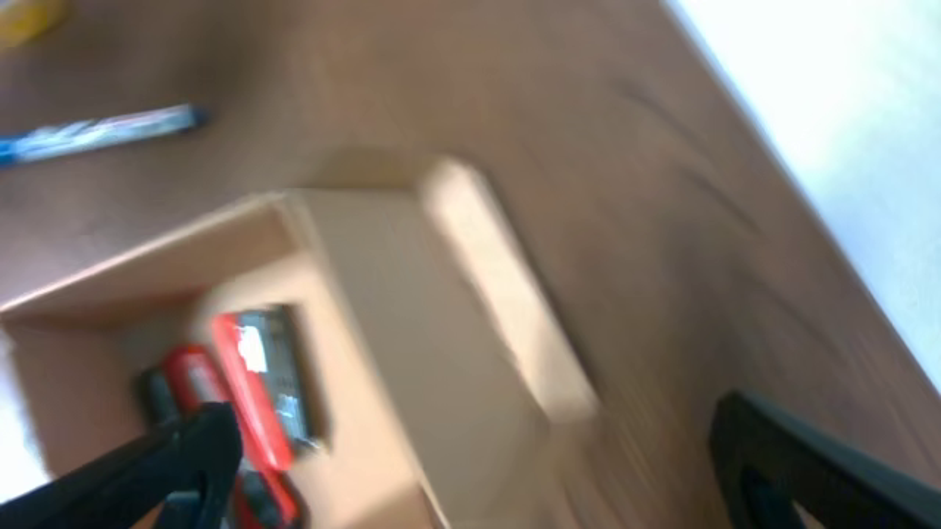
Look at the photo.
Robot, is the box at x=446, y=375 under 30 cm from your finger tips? Yes.
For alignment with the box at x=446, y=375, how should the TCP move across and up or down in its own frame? 1.3 cm left / 11.1 cm down.
